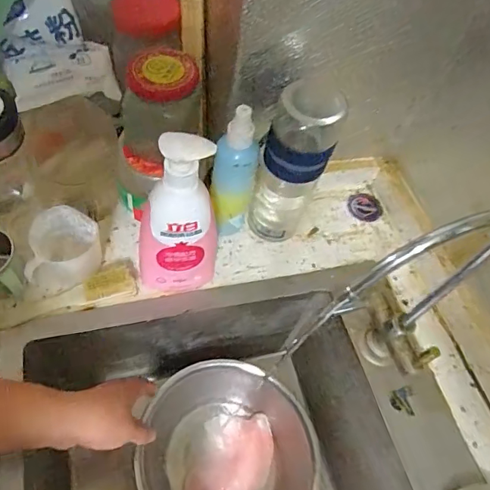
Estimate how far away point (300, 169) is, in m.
0.47
